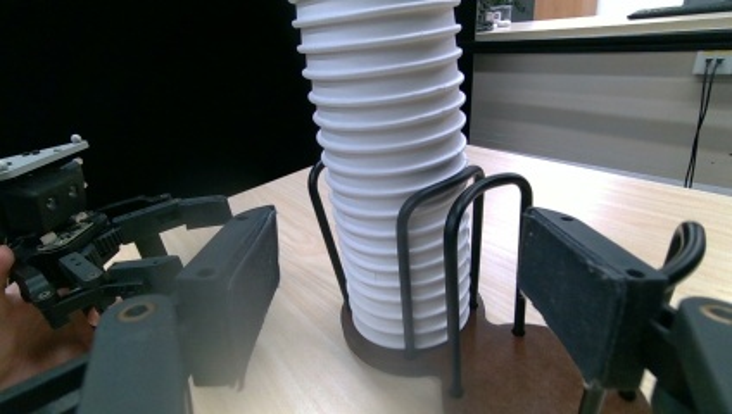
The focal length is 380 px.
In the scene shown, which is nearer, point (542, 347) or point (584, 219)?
point (542, 347)

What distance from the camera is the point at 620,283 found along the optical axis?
6.1cm

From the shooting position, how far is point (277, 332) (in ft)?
0.978

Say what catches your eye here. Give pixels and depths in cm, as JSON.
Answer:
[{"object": "cups", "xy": [389, 164], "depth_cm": 19.3}]

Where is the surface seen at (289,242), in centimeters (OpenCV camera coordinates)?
(-8.5, 4.0, 41.7)

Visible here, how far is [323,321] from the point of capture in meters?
0.302

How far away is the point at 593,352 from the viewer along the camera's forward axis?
0.230ft

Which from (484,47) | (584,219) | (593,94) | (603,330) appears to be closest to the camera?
(603,330)

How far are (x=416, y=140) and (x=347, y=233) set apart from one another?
0.073 metres

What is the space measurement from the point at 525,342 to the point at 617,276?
206mm

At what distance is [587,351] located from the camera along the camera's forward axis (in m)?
0.072

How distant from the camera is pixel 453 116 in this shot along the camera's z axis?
196 mm

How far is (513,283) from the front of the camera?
311 millimetres

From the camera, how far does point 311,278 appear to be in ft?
1.164

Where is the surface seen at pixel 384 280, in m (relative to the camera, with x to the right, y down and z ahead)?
(0.011, 0.045, 0.226)

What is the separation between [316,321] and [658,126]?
55.56 inches

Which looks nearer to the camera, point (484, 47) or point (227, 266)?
point (227, 266)

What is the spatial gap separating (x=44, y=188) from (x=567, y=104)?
61.60 inches
